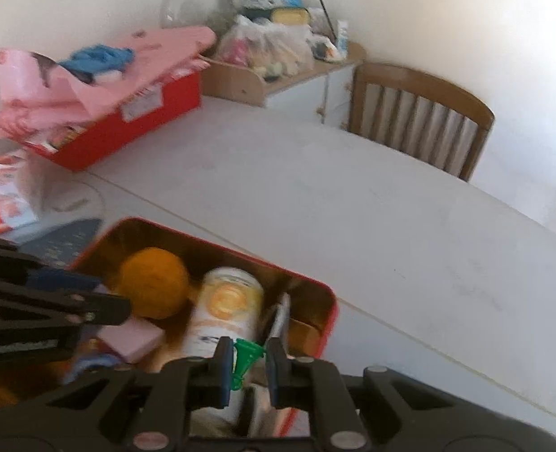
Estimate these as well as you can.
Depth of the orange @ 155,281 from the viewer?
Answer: 21.6cm
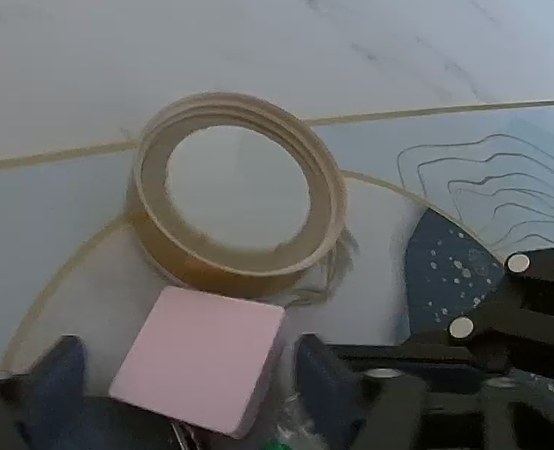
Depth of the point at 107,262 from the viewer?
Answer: 18.0cm
